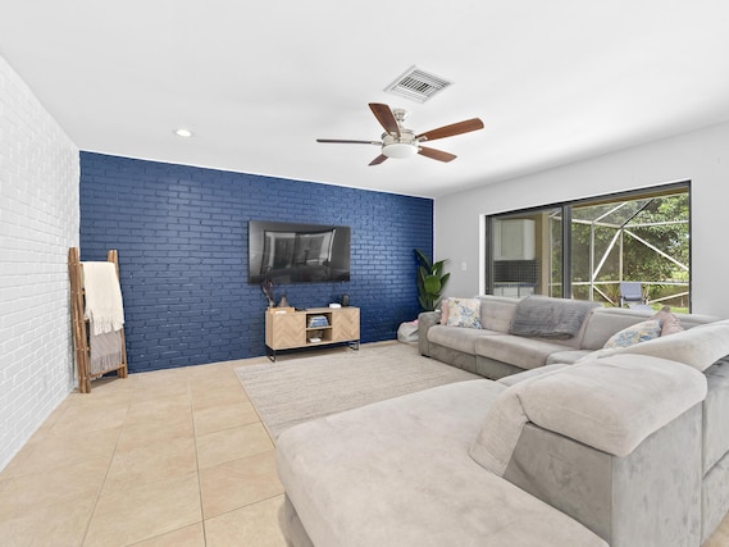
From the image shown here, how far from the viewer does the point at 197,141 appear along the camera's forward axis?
11.5 feet

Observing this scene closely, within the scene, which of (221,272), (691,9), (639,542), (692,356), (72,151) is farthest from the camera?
(221,272)

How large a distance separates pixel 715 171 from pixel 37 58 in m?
5.13

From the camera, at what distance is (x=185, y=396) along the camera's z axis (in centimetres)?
328

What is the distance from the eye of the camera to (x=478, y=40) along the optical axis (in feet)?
6.31

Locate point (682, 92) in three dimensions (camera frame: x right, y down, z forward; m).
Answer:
(2.27, -1.29, 2.44)

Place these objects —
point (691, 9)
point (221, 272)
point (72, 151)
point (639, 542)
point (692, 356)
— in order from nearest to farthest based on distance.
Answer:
point (639, 542) → point (692, 356) → point (691, 9) → point (72, 151) → point (221, 272)

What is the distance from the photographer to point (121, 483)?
1.96 m

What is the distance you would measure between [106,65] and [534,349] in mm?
3904

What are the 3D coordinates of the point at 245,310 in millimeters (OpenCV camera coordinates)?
(-1553, 485, 4631)

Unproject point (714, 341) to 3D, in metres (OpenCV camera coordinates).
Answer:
(1.50, 0.29, 1.47)

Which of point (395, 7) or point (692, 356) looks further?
point (395, 7)

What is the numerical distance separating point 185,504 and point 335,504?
1.18m

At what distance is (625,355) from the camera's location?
55.2 inches

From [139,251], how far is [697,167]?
5.68 m

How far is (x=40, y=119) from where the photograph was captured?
274 centimetres

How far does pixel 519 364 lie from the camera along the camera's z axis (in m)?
3.30

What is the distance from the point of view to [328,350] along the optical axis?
503cm

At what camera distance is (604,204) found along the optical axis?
13.1 feet

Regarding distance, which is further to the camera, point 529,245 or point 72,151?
point 529,245

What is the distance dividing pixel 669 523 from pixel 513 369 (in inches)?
94.3

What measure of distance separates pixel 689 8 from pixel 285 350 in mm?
4842

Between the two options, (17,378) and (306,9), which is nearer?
(306,9)
